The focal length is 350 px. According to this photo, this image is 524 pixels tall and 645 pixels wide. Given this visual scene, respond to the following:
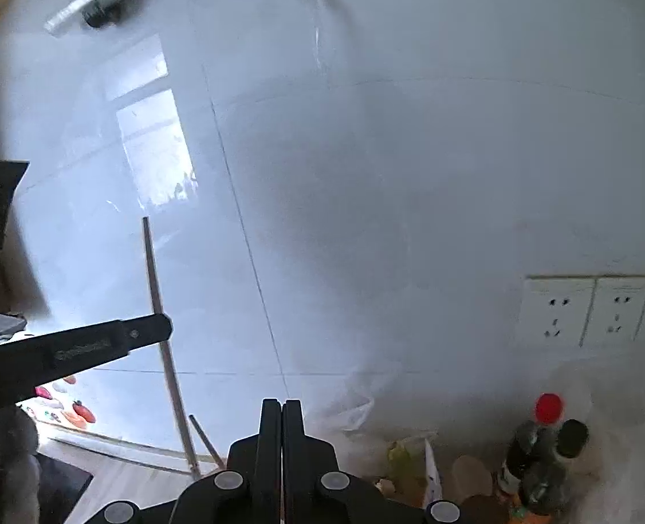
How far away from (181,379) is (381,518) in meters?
0.43

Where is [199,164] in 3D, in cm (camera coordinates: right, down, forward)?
(-11.0, -9.2, 30.4)

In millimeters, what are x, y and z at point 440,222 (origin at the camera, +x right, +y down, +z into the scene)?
(102, -36, 296)

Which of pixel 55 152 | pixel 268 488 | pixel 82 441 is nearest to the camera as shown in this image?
pixel 268 488

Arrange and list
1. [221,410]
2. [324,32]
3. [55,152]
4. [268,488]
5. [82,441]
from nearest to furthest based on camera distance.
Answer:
[268,488], [324,32], [55,152], [221,410], [82,441]

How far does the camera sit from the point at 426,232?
11.87 inches

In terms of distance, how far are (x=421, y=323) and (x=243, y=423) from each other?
279 millimetres

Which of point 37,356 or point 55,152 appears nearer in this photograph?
point 37,356

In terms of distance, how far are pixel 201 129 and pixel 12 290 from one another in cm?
43.1

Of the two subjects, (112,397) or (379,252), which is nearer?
(379,252)

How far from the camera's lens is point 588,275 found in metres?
0.29

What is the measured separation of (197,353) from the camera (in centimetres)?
39.6

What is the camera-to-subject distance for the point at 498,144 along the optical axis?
0.856ft

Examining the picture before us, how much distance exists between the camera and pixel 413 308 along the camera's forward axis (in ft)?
1.09

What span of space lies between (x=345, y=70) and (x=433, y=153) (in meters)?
0.10

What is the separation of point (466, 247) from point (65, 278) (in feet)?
1.55

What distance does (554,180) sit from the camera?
0.858ft

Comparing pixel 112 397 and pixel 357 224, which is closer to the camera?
pixel 357 224

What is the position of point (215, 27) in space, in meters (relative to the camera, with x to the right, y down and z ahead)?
(-0.083, -0.208, 0.248)

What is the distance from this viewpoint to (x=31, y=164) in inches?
12.48

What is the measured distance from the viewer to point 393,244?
0.31 m

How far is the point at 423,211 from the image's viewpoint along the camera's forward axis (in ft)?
0.97

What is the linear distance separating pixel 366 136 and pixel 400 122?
0.03m
